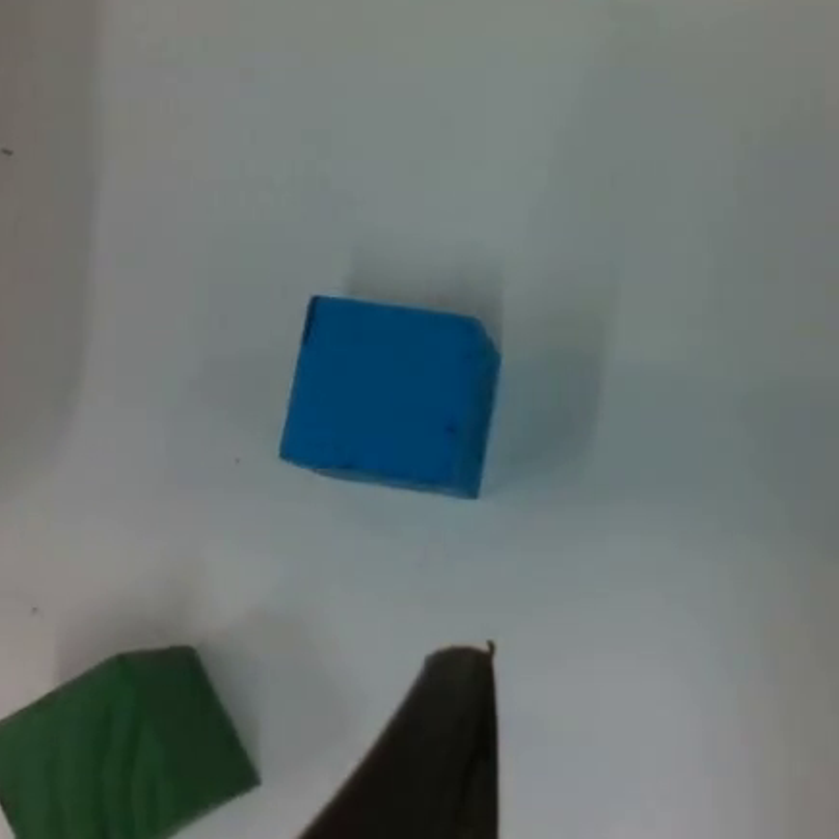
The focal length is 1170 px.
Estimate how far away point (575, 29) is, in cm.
39.9
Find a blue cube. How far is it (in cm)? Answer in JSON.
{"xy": [396, 384], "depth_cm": 33.1}
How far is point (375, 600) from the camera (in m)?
0.37
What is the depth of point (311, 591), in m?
0.38
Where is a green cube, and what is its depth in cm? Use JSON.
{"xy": [126, 753], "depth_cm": 32.2}
